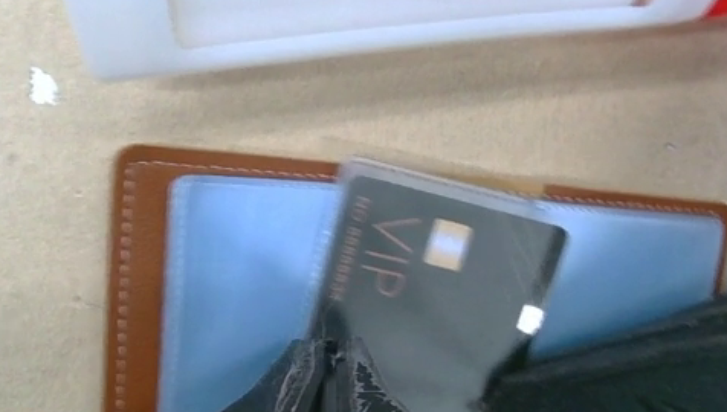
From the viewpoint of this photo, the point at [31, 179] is 5.4 inches away.
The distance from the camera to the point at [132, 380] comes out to 5.8 inches.
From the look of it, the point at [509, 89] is 6.4 inches from the camera.
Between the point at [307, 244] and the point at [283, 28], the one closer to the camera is the point at [283, 28].
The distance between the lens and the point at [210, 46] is 4.4 inches.
